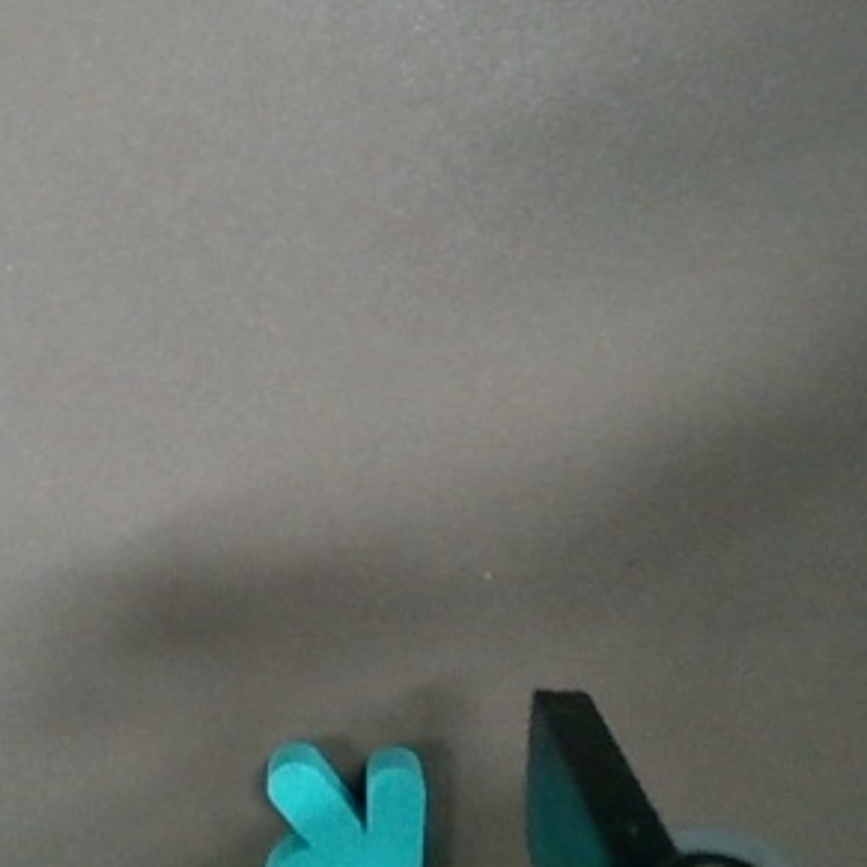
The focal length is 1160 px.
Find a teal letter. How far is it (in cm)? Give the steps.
Position in the image: (350, 865)
Opposite edges: (273, 856), (422, 862)
Span in pixels = sqrt((422 - 273)^2 + (862 - 856)^2) = 149 px
Physical span ≈ 2.4 cm
Distance = focal length * physical span / span in pixels = 1160 * 2.4 / 149 = 18.7 cm
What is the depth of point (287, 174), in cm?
18.7
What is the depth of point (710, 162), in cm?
18.7
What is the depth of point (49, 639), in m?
0.188
